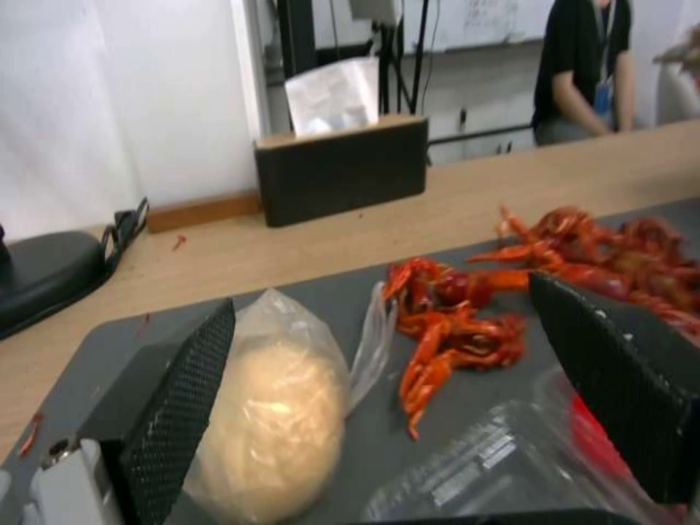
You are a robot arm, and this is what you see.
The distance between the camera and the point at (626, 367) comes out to 3.0 inches.
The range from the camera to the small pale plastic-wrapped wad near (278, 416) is 6.6 inches.
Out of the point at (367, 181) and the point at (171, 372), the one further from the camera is the point at (367, 181).
